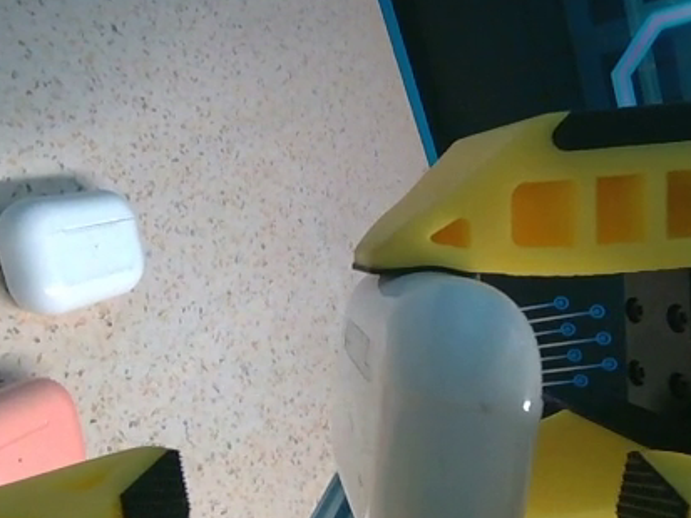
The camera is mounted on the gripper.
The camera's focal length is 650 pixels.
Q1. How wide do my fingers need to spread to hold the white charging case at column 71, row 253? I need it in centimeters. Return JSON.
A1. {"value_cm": 5.3}

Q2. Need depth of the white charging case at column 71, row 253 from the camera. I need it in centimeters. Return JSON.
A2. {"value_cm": 24.1}

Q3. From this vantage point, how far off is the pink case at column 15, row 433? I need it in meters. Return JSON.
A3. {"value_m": 0.209}

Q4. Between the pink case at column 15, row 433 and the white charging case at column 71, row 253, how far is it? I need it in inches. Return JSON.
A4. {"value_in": 2.6}

